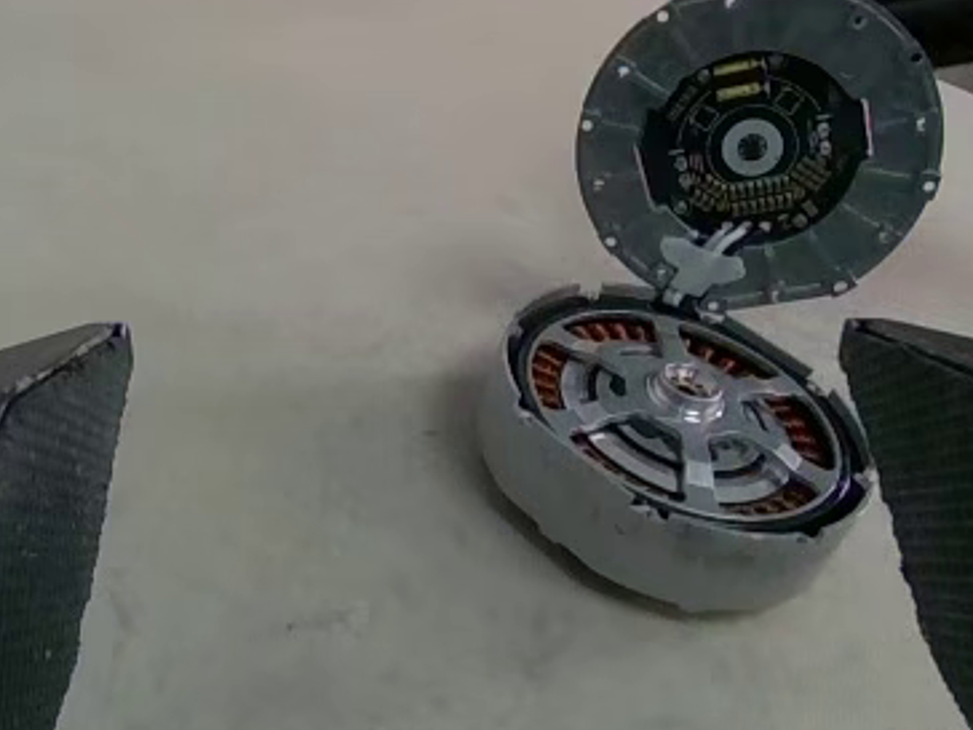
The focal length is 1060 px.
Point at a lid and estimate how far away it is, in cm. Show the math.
Location: (763, 124)
Edge pixels: (577, 170), (939, 114)
Size in pixels = sqrt((939 - 577)**2 + (170 - 114)**2) = 366 px
True size ~ 8.9 cm
Depth = focal length * true size / size in pixels = 1060 * 8.9 / 366 = 25.8 cm
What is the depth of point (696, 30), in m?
0.261
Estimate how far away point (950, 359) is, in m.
0.086
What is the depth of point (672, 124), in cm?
27.6
